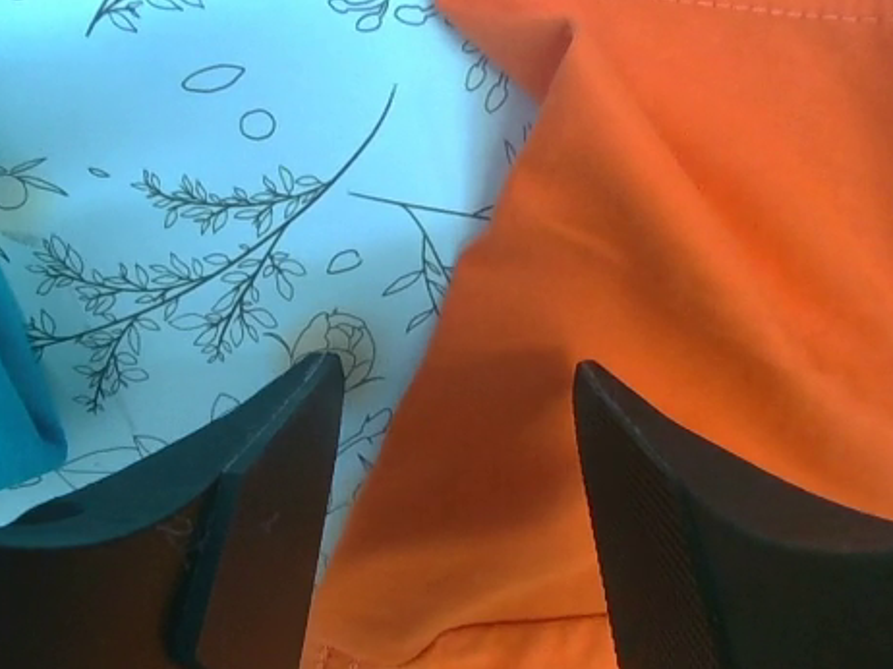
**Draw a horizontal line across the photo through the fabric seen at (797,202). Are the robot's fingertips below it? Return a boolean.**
true

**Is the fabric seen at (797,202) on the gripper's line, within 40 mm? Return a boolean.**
false

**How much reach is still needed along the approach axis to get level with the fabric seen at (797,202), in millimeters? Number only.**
28

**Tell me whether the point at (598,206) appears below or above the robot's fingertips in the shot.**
above

